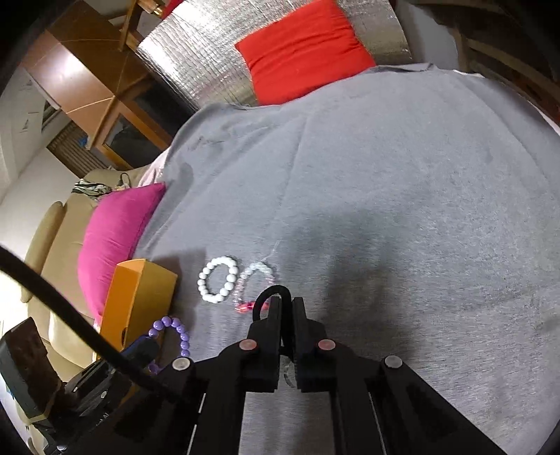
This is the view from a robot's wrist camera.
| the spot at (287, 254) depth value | 8.5 inches |
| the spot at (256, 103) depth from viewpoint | 31.8 inches |
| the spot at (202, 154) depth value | 19.0 inches |
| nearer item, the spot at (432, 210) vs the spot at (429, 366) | the spot at (429, 366) |
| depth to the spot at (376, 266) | 6.4 inches |
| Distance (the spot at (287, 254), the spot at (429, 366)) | 6.4 inches |
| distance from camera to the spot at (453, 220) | 5.5 inches |
